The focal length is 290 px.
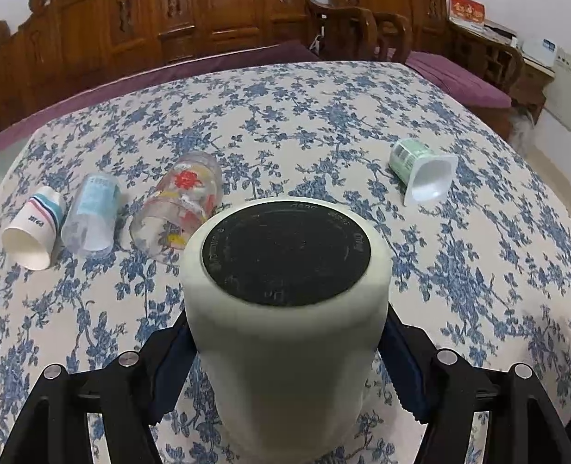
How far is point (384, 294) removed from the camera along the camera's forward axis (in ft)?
0.257

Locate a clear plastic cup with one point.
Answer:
[92, 216]

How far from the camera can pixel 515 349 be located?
0.185 metres

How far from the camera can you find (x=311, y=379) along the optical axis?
7.8 centimetres

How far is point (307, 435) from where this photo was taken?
4.10 inches

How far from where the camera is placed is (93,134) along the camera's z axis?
42.3cm

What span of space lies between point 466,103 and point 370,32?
18.75 inches

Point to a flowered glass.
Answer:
(178,205)

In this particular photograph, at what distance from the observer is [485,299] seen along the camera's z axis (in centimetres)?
22.2

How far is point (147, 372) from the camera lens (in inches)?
2.72

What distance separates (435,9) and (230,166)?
1.588 m

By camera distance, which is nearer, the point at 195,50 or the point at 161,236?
the point at 161,236

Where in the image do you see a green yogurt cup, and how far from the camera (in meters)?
[423,172], 0.278 meters

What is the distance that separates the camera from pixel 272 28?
1.019 meters

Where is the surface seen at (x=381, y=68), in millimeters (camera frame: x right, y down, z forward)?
(242, -414, 605)

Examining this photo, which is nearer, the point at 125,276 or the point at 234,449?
the point at 234,449

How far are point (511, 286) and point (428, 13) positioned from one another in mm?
1573

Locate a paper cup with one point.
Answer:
(34, 228)

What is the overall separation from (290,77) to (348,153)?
0.294 m

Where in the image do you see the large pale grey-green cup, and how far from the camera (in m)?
(285, 358), 0.071 m

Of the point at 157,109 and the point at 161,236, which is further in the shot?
the point at 157,109

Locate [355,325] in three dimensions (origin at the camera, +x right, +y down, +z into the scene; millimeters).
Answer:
(19, 26, 73)
